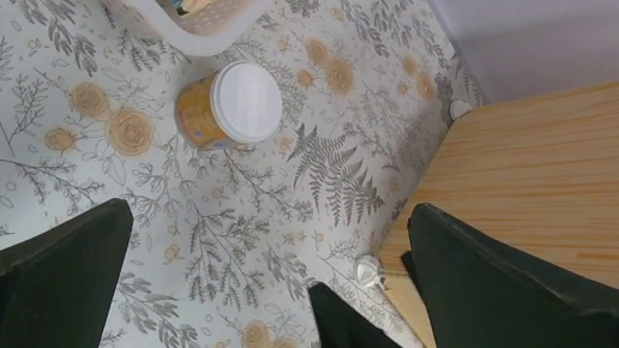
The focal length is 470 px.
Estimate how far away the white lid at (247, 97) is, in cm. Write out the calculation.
Real span ≈ 6.4 cm
Opposite edges: (247, 63), (247, 142)
Span in the image = 142 - 63 = 79 px
Depth = focal length * real span / span in the image = 470 * 6.4 / 79 = 38.1 cm
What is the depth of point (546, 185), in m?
0.467
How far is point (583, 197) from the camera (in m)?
0.428
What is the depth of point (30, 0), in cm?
34.7
